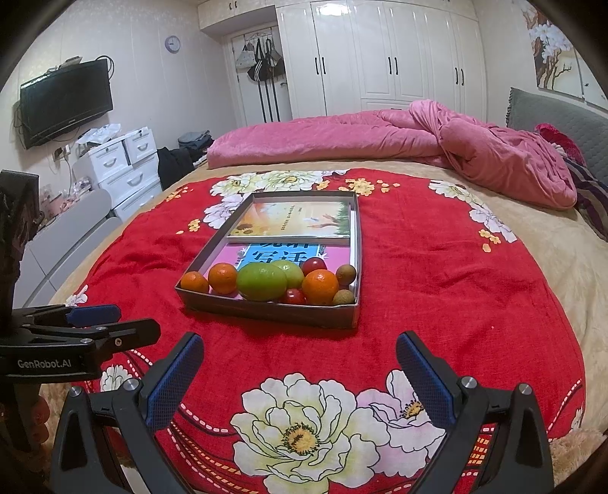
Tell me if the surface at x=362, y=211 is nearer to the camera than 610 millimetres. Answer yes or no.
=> yes
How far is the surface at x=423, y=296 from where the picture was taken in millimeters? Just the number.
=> 253
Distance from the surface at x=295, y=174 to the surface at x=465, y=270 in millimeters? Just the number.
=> 492
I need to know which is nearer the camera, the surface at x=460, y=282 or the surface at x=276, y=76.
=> surface at x=460, y=282
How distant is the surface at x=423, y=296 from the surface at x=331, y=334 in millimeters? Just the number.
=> 121
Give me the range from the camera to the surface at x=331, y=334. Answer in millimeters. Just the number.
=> 237
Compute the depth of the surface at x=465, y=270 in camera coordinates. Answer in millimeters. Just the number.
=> 263
